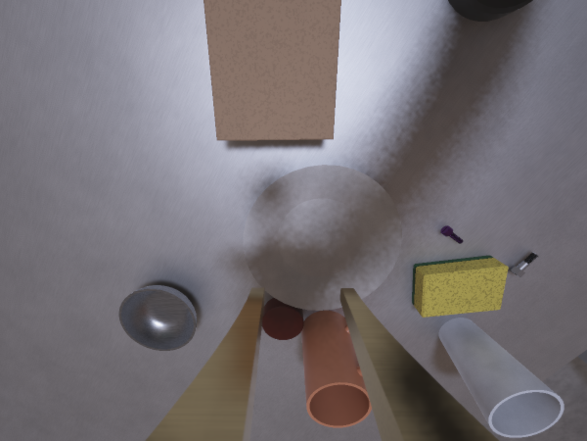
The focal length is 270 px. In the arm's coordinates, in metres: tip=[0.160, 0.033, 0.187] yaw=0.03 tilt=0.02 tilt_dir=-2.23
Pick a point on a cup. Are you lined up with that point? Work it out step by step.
Cup: pixel (500, 382)
Spot straight below the gripper: (294, 204)
Error right in the image ≈ 0.202 m
Error up in the image ≈ -0.153 m
Image right, in the arm's axes = (cos(yaw), sin(yaw)) = (cos(0.03), sin(0.03)) = (1.000, 0.030)
Image up, in the arm's axes = (-sin(yaw), cos(yaw)) = (-0.030, 1.000)
Move = error right · image right + error up · image up = 0.202 · (1.000, 0.030) + (-0.153) · (-0.030, 1.000) = (0.207, -0.147) m
Goal = tip + move = (0.160, 0.033) + (0.207, -0.147) = (0.367, -0.114) m
Length of the move = √(0.207² + (-0.147)²) = 0.254 m
Lined up (within 0.02 m)? 0.254 ≥ 0.02, so no
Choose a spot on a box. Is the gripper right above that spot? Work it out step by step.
Box: pixel (273, 68)
Spot straight below the gripper: (294, 204)
Error right in the image ≈ -0.019 m
Error up in the image ≈ 0.122 m
Image right, in the arm's axes = (cos(yaw), sin(yaw)) = (cos(0.03), sin(0.03)) = (1.000, 0.030)
Image up, in the arm's axes = (-sin(yaw), cos(yaw)) = (-0.030, 1.000)
Move = error right · image right + error up · image up = -0.019 · (1.000, 0.030) + 0.122 · (-0.030, 1.000) = (-0.023, 0.121) m
Goal = tip + move = (0.160, 0.033) + (-0.023, 0.121) = (0.137, 0.154) m
Length of the move = √((-0.023)² + 0.121²) = 0.123 m
Lined up (within 0.02 m)? 0.123 ≥ 0.02, so no
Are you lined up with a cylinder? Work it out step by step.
Cylinder: pixel (282, 319)
Spot straight below the gripper: (294, 204)
Error right in the image ≈ -0.013 m
Error up in the image ≈ -0.143 m
Image right, in the arm's axes = (cos(yaw), sin(yaw)) = (cos(0.03), sin(0.03)) = (1.000, 0.030)
Image up, in the arm's axes = (-sin(yaw), cos(yaw)) = (-0.030, 1.000)
Move = error right · image right + error up · image up = -0.013 · (1.000, 0.030) + (-0.143) · (-0.030, 1.000) = (-0.009, -0.143) m
Goal = tip + move = (0.160, 0.033) + (-0.009, -0.143) = (0.151, -0.110) m
Length of the move = √((-0.009)² + (-0.143)²) = 0.143 m
Lined up (within 0.02 m)? 0.143 ≥ 0.02, so no
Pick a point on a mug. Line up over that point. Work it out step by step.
Mug: pixel (331, 368)
Spot straight below the gripper: (294, 204)
Error right in the image ≈ 0.038 m
Error up in the image ≈ -0.146 m
Image right, in the arm's axes = (cos(yaw), sin(yaw)) = (cos(0.03), sin(0.03)) = (1.000, 0.030)
Image up, in the arm's axes = (-sin(yaw), cos(yaw)) = (-0.030, 1.000)
Move = error right · image right + error up · image up = 0.038 · (1.000, 0.030) + (-0.146) · (-0.030, 1.000) = (0.042, -0.145) m
Goal = tip + move = (0.160, 0.033) + (0.042, -0.145) = (0.202, -0.112) m
Length of the move = √(0.042² + (-0.145)²) = 0.151 m
Lined up before the move (within 0.02 m)? 0.151 ≥ 0.02, so no
